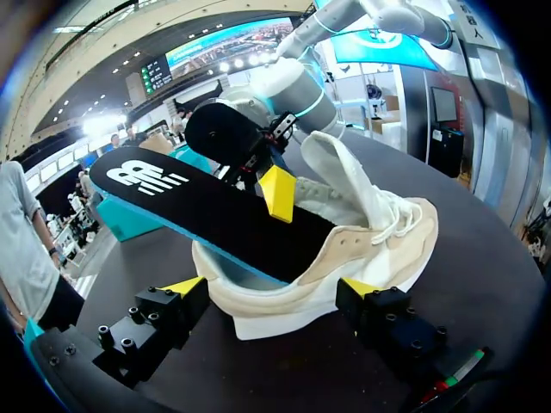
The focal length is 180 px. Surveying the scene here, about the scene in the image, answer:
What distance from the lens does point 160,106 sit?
16.169 feet

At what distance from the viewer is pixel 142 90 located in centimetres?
426.4

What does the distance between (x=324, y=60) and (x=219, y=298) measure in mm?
5647

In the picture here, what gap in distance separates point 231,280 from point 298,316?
7.2 cm

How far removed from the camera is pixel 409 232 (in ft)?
0.458

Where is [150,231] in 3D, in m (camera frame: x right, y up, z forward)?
(-0.344, -0.056, 0.423)

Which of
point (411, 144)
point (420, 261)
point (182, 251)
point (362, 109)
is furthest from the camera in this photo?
point (362, 109)

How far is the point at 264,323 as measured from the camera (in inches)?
5.80

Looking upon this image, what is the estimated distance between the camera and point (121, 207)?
368mm

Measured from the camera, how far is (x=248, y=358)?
143 millimetres

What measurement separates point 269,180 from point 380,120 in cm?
214.0

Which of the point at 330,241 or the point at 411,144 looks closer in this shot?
the point at 330,241

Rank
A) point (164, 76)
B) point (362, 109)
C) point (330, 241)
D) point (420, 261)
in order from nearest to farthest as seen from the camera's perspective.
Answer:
point (330, 241), point (420, 261), point (362, 109), point (164, 76)

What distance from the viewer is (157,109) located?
4.958 meters

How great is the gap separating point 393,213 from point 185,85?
7.191 meters

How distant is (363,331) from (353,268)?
0.067 metres

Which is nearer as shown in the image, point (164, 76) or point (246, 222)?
point (246, 222)

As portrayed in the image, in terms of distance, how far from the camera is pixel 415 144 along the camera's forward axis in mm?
1436

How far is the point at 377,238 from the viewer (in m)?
0.119

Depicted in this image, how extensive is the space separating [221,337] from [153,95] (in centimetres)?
755.9

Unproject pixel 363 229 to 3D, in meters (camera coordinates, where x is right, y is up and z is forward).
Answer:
(0.065, -0.013, 0.119)

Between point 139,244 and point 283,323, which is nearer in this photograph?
point 283,323

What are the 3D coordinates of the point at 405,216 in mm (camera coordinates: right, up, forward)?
(126, -5, 140)
